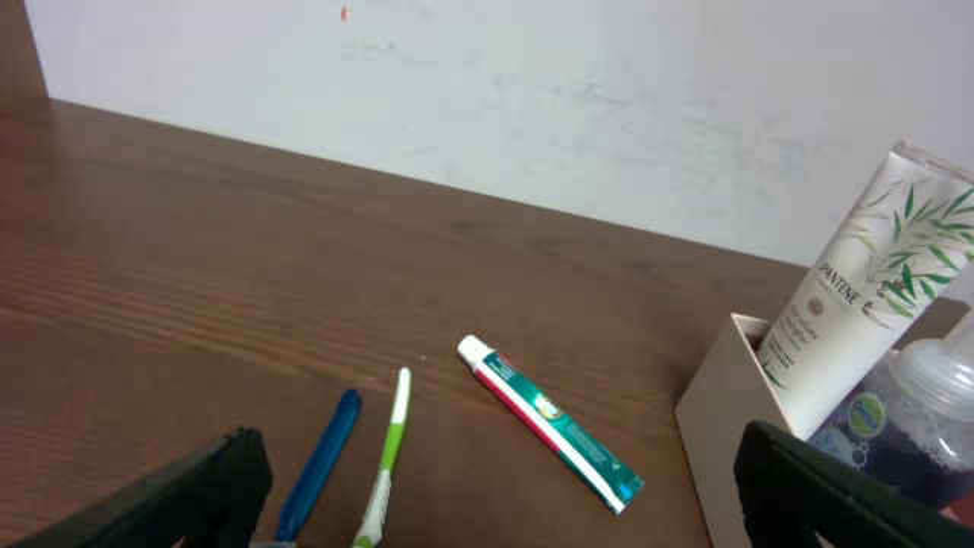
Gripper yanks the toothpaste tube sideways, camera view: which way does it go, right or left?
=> left
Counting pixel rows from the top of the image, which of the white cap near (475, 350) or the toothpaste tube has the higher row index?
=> the toothpaste tube
